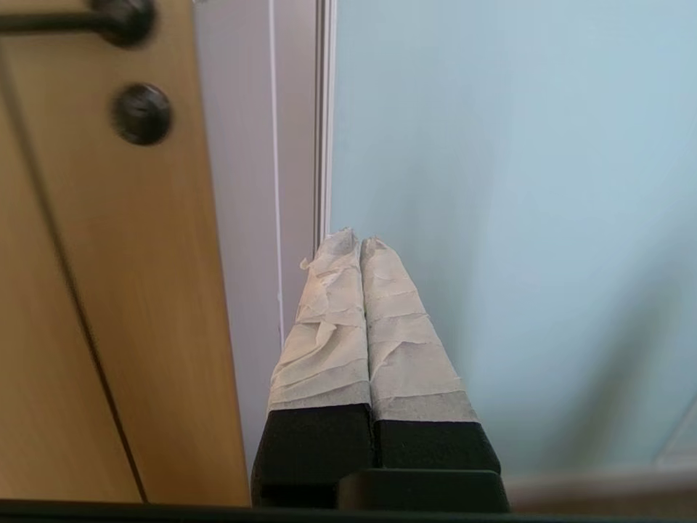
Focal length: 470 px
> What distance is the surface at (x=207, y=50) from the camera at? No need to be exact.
55 centimetres
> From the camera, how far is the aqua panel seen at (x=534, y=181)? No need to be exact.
70 centimetres
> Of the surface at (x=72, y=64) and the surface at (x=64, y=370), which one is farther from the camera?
the surface at (x=64, y=370)
